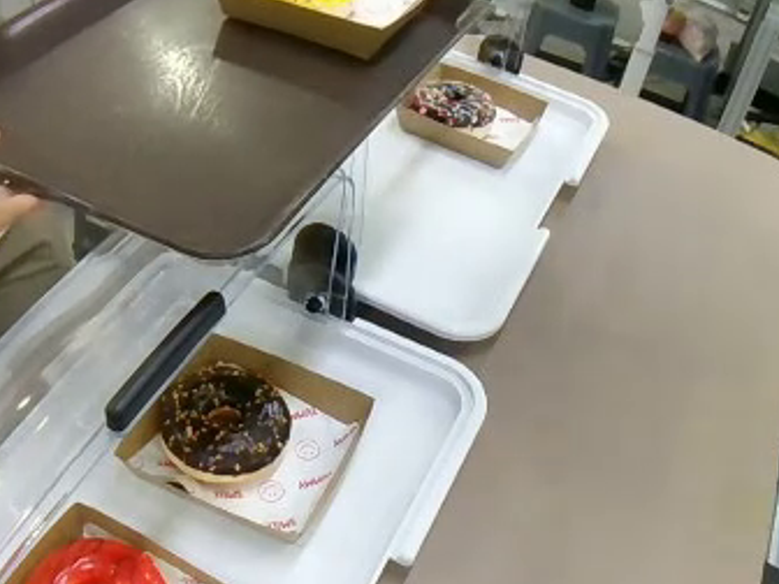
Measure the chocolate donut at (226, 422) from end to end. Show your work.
Real span ≈ 9.2 cm
Opposite edges: (167, 451), (283, 398)
Span in the image = sqrt((283 - 167)^2 + (451 - 398)^2) = 128 px
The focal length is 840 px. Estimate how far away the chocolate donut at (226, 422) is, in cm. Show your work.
Distance = focal length * real span / span in the image = 840 * 9.2 / 128 = 60.4 cm
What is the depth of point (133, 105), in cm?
51.0
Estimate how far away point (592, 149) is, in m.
0.89
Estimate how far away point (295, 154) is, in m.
0.50
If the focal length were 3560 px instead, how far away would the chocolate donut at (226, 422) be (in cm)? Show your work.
Distance = focal length * real span / span in the image = 3560 * 9.2 / 128 = 255.9 cm
